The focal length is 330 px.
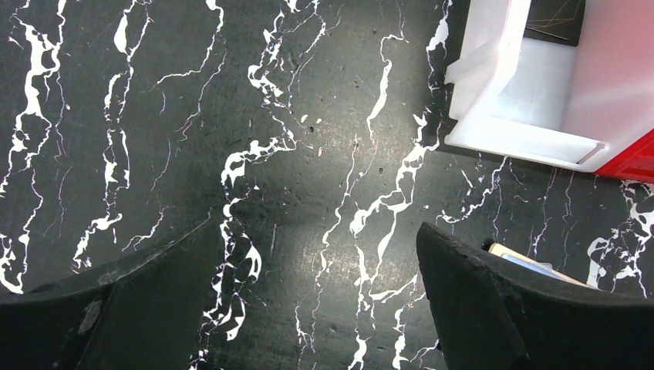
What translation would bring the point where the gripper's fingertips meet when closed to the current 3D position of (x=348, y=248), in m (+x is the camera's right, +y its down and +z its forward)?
(0.024, 0.031, 0.120)

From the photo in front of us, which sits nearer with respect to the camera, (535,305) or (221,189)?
(535,305)

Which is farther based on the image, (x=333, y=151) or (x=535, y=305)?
(x=333, y=151)

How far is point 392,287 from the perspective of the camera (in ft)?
0.902

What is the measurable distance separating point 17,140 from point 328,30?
24.5cm

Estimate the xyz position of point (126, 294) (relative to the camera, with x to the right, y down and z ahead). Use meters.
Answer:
(-0.047, 0.025, 0.079)

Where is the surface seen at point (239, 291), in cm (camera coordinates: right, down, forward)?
(-6.5, 8.2, 26.3)

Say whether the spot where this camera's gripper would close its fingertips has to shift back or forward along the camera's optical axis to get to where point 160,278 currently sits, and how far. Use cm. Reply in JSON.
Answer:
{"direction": "back", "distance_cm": 5.4}

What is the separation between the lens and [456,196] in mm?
276

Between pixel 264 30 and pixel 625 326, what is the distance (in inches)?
10.35

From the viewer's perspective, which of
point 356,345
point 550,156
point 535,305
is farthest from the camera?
point 356,345

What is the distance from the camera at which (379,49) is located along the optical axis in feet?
0.859

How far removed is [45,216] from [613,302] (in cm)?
31.9

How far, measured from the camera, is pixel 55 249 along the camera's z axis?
248 mm

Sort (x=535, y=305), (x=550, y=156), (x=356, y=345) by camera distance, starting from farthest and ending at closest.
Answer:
(x=356, y=345) → (x=550, y=156) → (x=535, y=305)

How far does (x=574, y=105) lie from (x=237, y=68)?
0.902ft

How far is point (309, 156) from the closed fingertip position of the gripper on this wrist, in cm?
12.0

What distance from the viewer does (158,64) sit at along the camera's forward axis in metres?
0.246

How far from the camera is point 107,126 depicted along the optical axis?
24.6cm

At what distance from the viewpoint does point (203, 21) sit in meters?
0.248

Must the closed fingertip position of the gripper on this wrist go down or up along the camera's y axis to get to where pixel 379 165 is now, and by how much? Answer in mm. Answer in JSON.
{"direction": "up", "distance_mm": 36}

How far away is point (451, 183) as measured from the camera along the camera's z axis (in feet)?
0.901

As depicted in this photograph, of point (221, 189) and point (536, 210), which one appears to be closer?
point (221, 189)

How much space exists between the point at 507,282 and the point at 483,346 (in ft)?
0.068

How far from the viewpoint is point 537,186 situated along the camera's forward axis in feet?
0.926

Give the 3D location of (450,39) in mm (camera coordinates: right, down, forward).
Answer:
(104, -120, 267)

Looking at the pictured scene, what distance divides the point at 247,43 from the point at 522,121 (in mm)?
231
